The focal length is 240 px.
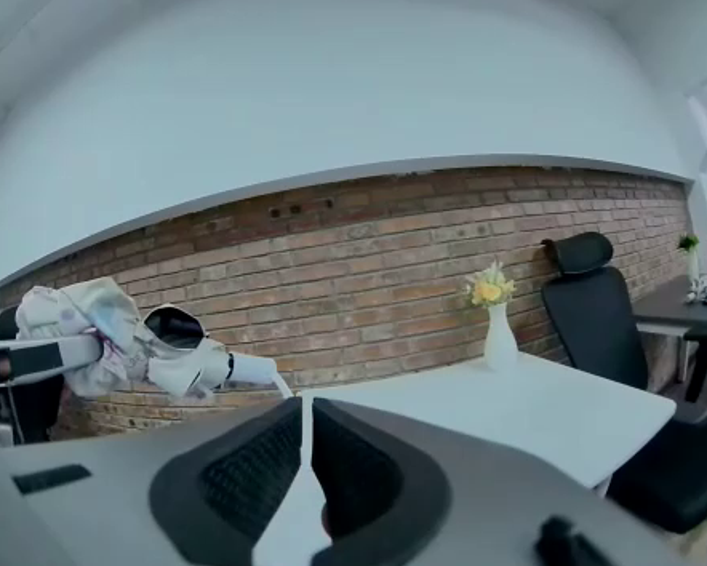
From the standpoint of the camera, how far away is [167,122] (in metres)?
0.638

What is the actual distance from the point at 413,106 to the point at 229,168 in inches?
25.80

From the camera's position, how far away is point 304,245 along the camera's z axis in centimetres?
81.3

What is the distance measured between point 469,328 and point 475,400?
32.3 cm

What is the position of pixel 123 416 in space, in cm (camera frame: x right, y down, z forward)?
(-101.4, 63.2, 71.1)

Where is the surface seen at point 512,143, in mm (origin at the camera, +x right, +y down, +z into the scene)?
(594, -493, 755)

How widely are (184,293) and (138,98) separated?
895 mm

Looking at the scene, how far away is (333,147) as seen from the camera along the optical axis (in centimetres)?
69.5

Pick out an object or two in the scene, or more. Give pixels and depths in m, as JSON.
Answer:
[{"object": "table", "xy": [511, 410], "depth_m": 0.491}, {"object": "umbrella", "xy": [109, 336], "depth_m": 0.137}]

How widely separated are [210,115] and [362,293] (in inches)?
33.05

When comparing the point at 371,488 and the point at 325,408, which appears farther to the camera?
the point at 325,408

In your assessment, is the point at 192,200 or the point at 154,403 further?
the point at 154,403

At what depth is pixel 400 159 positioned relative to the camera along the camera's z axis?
71.2 cm

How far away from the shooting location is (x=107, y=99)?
587 millimetres

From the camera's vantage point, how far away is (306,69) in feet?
2.304

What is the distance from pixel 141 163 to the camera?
0.623 m

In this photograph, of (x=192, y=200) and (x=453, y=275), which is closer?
(x=192, y=200)

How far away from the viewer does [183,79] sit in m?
0.646
